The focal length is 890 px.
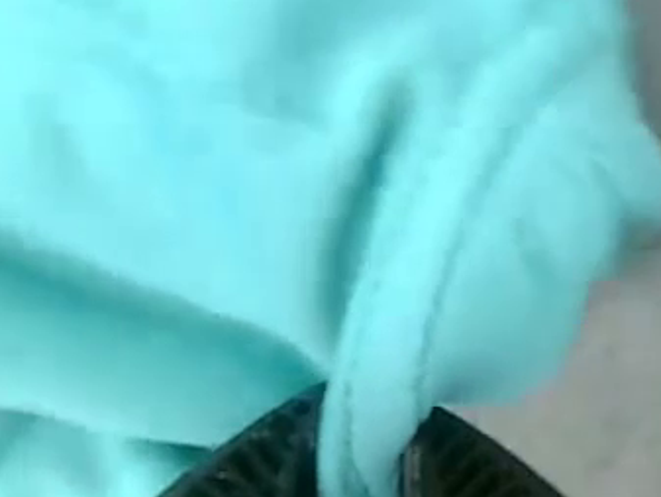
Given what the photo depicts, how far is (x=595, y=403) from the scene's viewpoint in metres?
0.176

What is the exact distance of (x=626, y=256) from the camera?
150 mm

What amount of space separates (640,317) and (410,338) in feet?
0.188

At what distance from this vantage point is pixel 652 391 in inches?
6.71

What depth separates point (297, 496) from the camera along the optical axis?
0.112 m

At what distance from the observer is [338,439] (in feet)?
0.406

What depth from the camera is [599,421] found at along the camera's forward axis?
7.05 inches

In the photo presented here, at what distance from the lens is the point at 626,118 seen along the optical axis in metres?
0.122

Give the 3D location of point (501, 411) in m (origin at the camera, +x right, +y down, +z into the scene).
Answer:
(0.036, 0.034, 0.183)

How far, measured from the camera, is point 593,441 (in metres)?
0.183

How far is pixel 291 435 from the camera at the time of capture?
120mm

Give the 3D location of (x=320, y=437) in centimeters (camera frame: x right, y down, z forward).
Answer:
(-0.1, 2.6, 12.4)

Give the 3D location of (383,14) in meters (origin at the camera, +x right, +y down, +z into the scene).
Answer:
(0.007, -0.030, 0.117)
